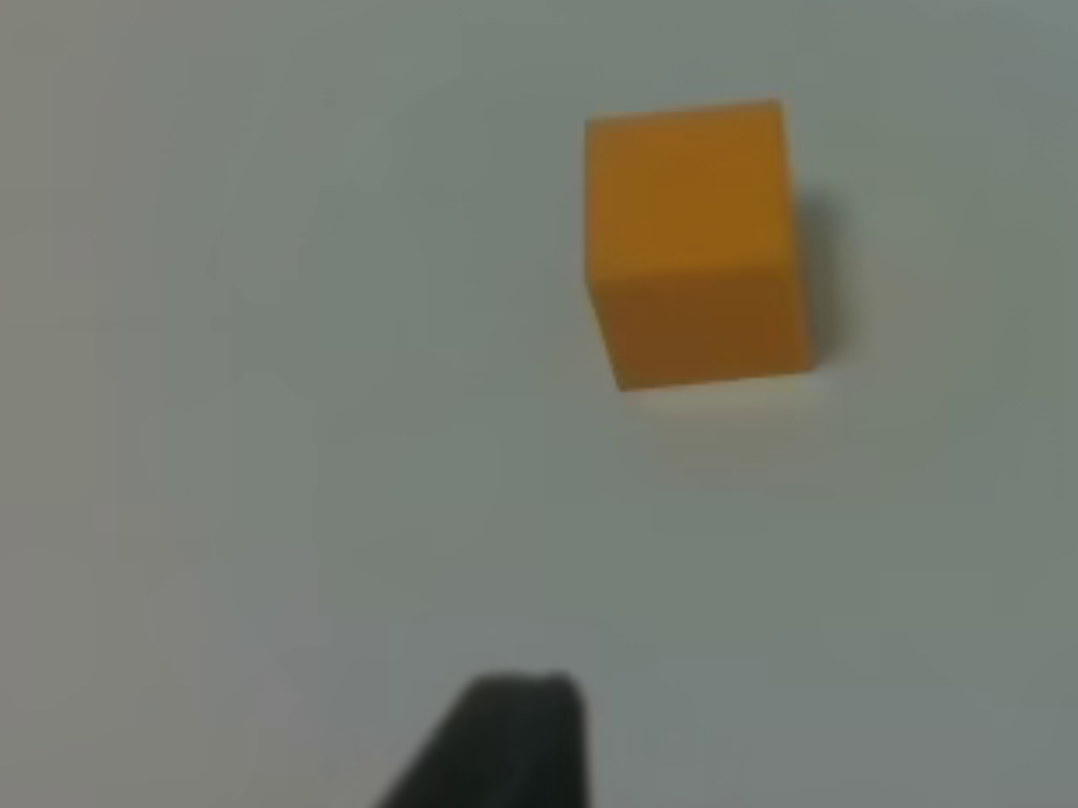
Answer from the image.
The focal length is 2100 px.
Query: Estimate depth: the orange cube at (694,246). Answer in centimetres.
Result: 38.9
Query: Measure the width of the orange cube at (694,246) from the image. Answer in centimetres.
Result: 4.0
